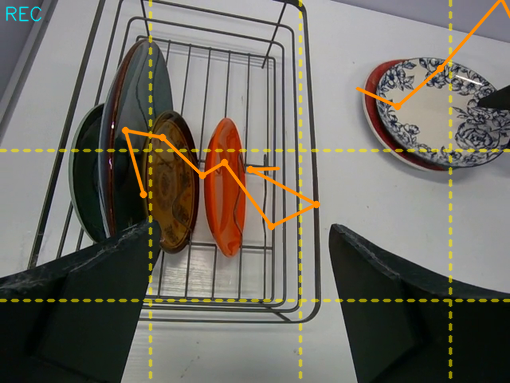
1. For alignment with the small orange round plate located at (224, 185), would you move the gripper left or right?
Confirmed: left.
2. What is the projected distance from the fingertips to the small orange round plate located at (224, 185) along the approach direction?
11.8 cm ahead.
